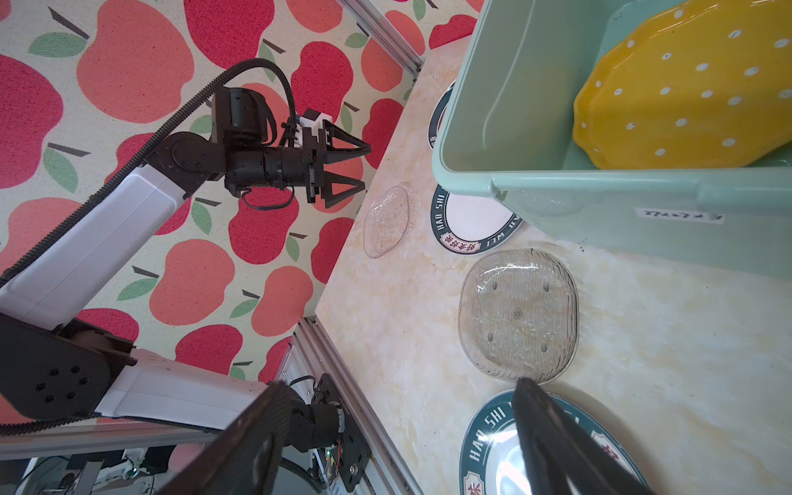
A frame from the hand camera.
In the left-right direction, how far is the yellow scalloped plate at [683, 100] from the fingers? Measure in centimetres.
I'd say 29 centimetres right.
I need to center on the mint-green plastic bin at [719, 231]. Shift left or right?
Pretty sure it's right.
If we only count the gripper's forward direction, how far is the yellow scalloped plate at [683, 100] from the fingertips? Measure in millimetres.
That'd be 239 millimetres.
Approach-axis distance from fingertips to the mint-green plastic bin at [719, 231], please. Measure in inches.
3 inches forward.
